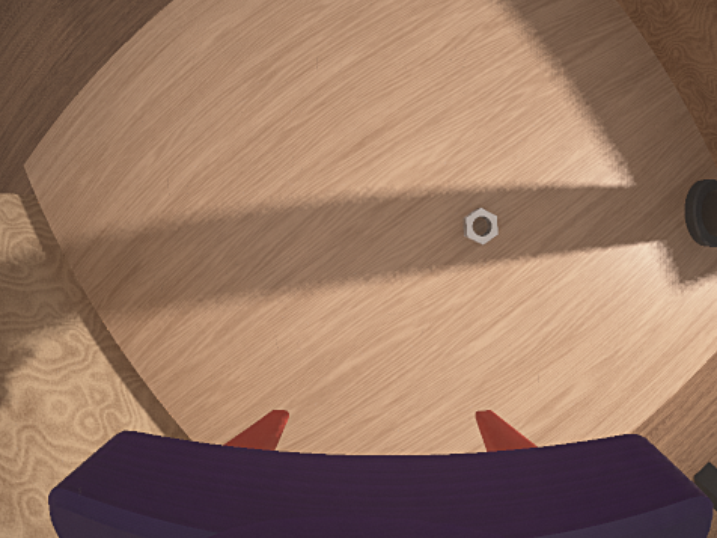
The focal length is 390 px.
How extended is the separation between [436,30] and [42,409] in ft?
2.03

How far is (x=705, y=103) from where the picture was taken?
1.441 ft

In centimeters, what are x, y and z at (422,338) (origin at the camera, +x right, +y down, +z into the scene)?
(6.8, 7.4, 41.1)

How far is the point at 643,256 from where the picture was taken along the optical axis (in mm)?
384

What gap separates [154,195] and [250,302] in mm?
171

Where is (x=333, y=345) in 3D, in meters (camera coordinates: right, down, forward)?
(-0.027, 0.083, 0.417)

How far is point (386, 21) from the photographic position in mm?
372

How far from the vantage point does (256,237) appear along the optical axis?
0.41 metres

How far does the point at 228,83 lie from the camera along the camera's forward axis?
15.37 inches

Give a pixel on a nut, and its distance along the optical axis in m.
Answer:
(490, 223), 0.380 m

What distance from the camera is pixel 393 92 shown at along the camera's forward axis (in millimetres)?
382

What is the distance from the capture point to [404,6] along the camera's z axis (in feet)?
1.21

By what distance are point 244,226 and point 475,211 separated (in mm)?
240

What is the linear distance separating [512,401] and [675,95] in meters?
0.45

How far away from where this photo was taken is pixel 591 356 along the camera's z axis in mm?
402
